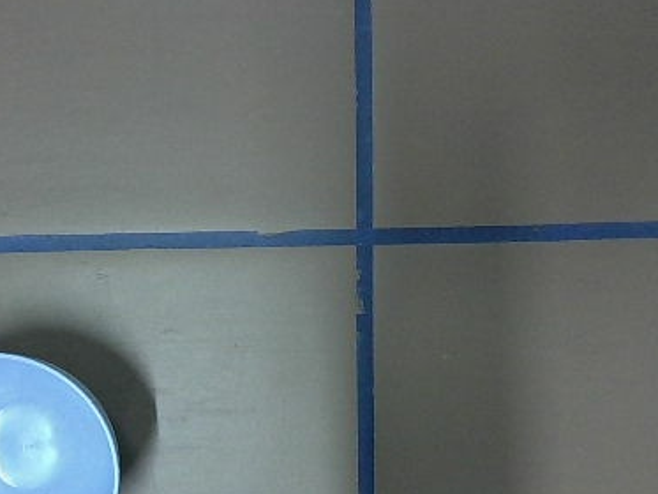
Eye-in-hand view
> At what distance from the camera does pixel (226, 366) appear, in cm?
~49.4 cm
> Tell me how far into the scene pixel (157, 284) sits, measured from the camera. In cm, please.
~49.0 cm
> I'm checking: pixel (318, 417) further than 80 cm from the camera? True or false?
false
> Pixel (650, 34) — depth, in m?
~0.494 m
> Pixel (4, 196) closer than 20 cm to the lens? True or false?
false
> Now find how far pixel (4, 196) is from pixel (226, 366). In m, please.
~0.168 m
